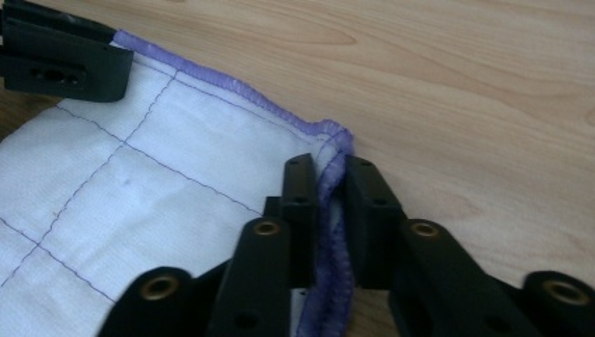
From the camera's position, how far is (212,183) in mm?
100

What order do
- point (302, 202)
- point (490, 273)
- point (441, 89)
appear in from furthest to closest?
point (441, 89) → point (490, 273) → point (302, 202)

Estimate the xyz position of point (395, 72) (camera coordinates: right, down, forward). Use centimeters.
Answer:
(4.4, -4.3, 13.7)

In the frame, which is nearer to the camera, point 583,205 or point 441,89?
point 583,205

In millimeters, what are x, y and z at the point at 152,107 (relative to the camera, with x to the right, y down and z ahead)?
(-58, -24, 122)

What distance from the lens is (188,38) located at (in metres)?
0.155

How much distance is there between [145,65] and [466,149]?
137 millimetres

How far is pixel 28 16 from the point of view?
0.377 feet

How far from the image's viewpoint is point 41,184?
0.342 feet

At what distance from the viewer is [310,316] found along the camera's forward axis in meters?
0.082

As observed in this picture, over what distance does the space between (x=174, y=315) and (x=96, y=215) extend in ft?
0.213

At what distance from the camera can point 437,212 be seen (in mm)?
110

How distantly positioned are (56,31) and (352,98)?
11.8cm

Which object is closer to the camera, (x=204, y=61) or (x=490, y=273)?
(x=490, y=273)

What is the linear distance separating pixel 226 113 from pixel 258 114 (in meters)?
0.012

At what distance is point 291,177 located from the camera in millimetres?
86

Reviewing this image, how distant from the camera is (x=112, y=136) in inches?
4.62
